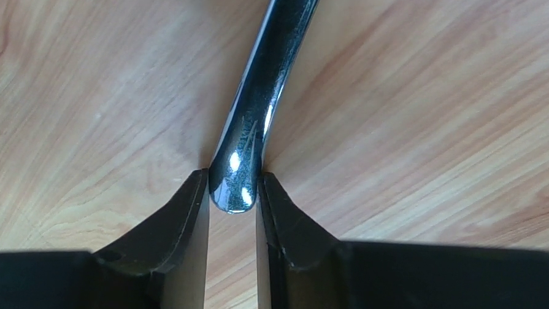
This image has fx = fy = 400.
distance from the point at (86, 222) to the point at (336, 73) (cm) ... 12.9
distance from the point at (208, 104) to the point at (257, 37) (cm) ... 2.9
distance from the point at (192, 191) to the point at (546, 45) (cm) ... 10.9
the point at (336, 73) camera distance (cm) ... 12.3
